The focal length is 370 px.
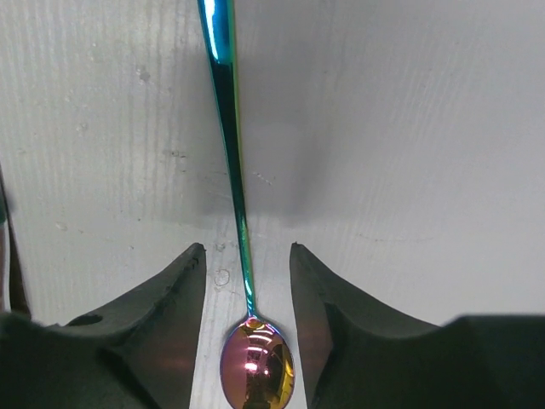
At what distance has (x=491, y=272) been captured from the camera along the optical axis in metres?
0.185

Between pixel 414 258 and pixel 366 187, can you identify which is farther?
pixel 414 258

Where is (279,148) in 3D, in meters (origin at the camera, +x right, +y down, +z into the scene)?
(0.003, -0.022, 0.146)

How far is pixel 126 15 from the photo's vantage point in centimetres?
12.0

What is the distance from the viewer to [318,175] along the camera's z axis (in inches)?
6.02

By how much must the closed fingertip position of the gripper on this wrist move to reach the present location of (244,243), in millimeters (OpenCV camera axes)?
(-2, -2, 17)

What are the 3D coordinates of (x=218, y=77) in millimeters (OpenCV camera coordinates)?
(-20, -46, 131)

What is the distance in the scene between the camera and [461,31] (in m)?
0.130

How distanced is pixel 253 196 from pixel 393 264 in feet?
0.252

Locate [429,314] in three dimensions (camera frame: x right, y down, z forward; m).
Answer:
(0.082, 0.058, 0.196)

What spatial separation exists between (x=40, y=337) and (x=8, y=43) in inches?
5.02

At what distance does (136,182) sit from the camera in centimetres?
14.9

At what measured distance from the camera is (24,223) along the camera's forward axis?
15.4 cm

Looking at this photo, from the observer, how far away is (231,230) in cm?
16.3

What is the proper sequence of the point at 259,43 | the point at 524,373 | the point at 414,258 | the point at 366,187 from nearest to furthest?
the point at 524,373 < the point at 259,43 < the point at 366,187 < the point at 414,258

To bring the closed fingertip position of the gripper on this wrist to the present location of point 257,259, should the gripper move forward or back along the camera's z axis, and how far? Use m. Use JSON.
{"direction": "forward", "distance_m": 0.023}

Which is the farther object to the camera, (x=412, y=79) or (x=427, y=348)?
(x=412, y=79)

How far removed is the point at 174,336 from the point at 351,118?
0.332 feet

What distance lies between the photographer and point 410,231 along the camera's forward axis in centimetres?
17.0

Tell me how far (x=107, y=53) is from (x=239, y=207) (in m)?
0.076

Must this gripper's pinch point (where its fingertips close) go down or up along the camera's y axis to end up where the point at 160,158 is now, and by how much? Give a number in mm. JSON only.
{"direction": "up", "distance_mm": 37}

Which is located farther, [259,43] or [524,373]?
[259,43]

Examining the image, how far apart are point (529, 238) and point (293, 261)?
120 millimetres

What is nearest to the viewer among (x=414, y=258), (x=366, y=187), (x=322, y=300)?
(x=322, y=300)

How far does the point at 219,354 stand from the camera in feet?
0.661

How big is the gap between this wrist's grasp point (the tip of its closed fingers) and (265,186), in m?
0.028

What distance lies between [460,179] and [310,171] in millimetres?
64
